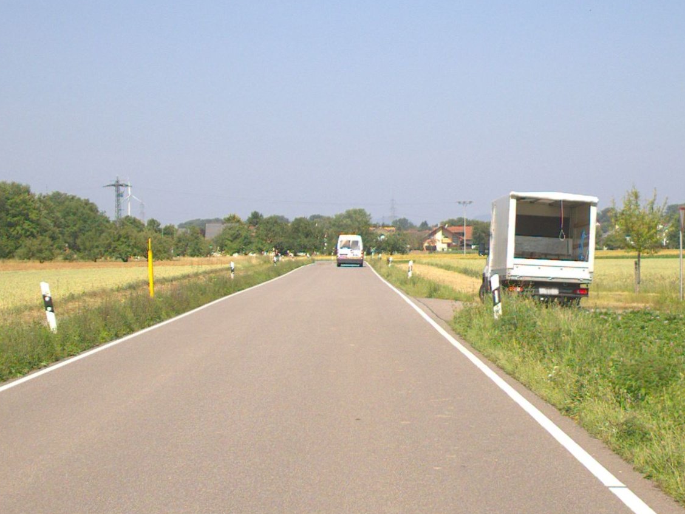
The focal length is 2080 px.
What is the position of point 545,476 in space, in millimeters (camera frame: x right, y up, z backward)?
(1306, -1402, -13395)

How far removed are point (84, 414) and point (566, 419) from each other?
169 inches

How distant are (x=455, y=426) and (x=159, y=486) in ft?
14.7

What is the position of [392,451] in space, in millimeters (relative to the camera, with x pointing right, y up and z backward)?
(356, -1367, -14725)

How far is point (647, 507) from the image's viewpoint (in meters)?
11.8

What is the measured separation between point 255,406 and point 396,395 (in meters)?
1.86

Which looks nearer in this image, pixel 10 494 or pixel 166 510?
pixel 166 510

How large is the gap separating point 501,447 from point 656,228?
182 ft

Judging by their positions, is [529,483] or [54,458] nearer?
[529,483]

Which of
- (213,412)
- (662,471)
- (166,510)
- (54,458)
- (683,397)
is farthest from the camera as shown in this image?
(213,412)

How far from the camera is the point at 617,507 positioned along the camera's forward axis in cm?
1180

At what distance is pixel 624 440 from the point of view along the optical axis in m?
15.5

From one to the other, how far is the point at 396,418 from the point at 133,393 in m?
4.43

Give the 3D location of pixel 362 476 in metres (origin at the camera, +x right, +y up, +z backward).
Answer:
(0.13, -1.37, -13.13)

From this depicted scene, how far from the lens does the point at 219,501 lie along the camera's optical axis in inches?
468

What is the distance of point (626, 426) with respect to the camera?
15.8 meters

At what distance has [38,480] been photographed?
1334 cm

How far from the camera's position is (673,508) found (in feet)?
38.8

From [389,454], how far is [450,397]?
5371 mm

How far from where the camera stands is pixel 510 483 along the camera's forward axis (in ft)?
42.2

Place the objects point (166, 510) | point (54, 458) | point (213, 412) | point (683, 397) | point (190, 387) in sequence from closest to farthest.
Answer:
point (166, 510)
point (54, 458)
point (683, 397)
point (213, 412)
point (190, 387)

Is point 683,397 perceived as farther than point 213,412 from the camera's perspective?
No

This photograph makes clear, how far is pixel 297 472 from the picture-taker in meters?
13.4
